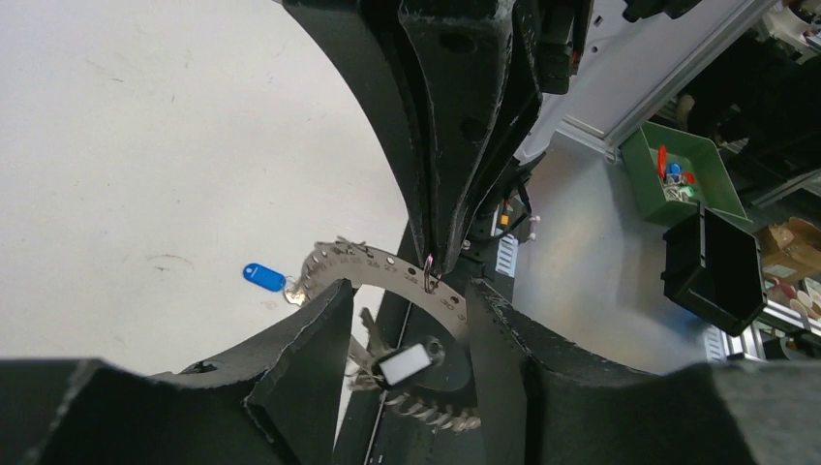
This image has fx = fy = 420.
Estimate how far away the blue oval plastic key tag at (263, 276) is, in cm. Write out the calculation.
Real span ~ 4.8 cm
Opposite edges: (244, 268), (284, 285)
Apparent span = sqrt((284 - 244)**2 + (285 - 268)**2) = 43 px
Distance = focal length * real span / apparent span = 420 * 4.8 / 43 = 46.9 cm
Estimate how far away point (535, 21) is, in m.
0.119
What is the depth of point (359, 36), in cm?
10.3
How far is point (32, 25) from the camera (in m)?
0.533
